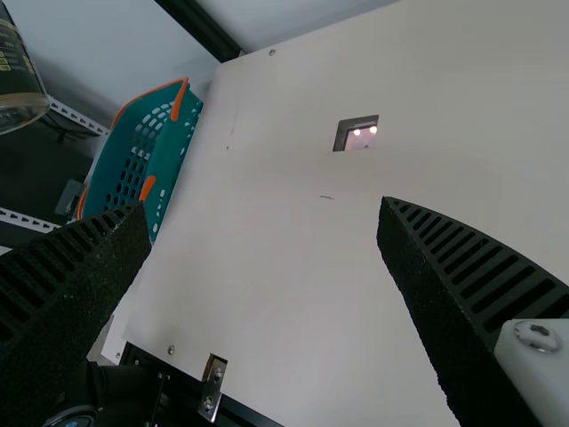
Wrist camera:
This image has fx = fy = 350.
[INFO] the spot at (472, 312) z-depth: 2.8 in
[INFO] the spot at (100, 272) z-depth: 3.5 in
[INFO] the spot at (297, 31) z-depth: 27.0 in
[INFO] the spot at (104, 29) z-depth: 33.4 in
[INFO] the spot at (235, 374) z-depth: 18.2 in
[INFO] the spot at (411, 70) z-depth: 18.1 in
